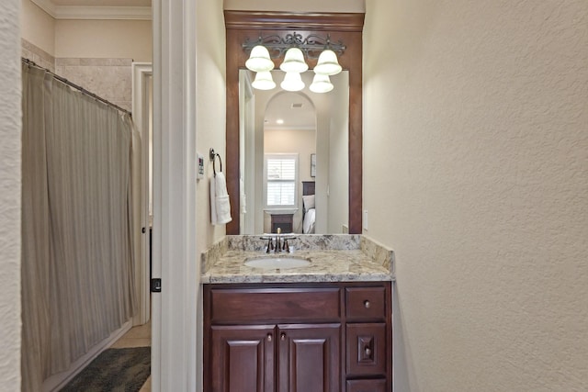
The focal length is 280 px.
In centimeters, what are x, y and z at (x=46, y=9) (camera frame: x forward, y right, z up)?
(235, -206, 155)

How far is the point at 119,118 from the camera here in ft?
7.55

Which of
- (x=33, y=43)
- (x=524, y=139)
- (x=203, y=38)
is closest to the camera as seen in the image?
(x=524, y=139)

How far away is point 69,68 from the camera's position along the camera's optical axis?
2.45m

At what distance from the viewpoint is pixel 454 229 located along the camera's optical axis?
2.87 feet

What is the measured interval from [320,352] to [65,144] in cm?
198

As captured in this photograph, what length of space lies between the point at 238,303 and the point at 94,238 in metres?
1.35

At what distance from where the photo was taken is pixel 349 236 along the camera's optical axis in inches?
77.0

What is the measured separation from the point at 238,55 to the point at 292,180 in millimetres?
931

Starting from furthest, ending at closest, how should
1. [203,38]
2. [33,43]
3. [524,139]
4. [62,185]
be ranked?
[33,43] > [62,185] > [203,38] > [524,139]

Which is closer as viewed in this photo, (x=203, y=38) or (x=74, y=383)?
(x=203, y=38)

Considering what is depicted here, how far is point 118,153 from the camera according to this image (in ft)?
7.54

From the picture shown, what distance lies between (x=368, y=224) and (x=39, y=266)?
1.96 metres

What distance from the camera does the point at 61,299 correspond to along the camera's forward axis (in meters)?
1.78

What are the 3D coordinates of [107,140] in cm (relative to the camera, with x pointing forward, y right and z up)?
(218, -143, 43)

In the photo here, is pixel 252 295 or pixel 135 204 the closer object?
pixel 252 295

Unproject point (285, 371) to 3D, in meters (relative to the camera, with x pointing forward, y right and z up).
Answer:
(1.39, -0.04, -0.86)

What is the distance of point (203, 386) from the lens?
136cm

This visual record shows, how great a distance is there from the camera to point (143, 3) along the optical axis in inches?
93.4

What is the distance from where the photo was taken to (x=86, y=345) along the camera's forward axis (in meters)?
1.96

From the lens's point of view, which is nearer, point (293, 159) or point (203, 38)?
point (203, 38)

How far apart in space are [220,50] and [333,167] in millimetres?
1070

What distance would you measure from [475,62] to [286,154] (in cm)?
143
